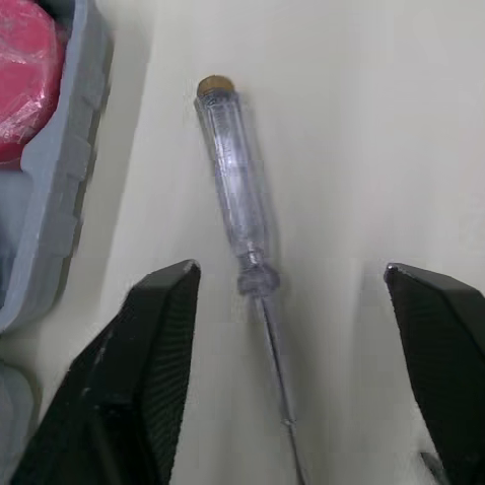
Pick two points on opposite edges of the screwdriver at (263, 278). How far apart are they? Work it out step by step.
True size ≈ 1.3 cm
Edges: (237, 285), (278, 275)
Size in pixels = √((278 − 237)² + (285 − 275)²) = 42 px
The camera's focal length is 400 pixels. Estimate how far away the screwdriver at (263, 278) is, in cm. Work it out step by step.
Distance = focal length × true size / size in pixels = 400 × 1.3 / 42 = 12.4 cm
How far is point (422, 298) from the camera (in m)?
0.09
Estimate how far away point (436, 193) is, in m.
0.12
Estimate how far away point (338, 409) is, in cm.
11.7
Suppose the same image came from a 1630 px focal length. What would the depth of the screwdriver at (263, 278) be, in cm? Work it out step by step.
Distance = focal length × true size / size in pixels = 1630 × 1.3 / 42 = 50.5 cm
